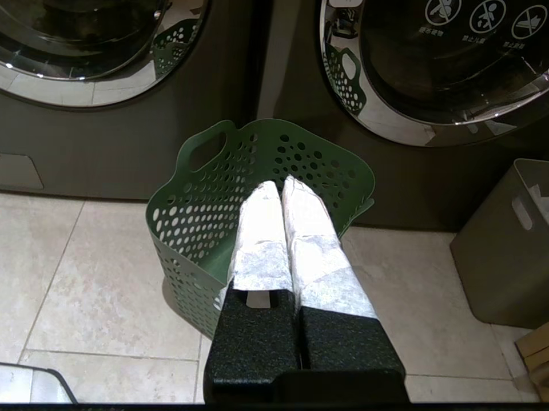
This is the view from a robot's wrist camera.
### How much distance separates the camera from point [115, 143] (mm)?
About 784 mm

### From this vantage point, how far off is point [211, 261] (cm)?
About 85.8 cm

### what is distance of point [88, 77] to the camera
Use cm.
About 66.1 cm

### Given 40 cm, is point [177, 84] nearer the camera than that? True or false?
False

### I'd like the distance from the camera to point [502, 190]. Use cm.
About 82.6 cm

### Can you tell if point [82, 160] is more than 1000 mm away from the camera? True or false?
False

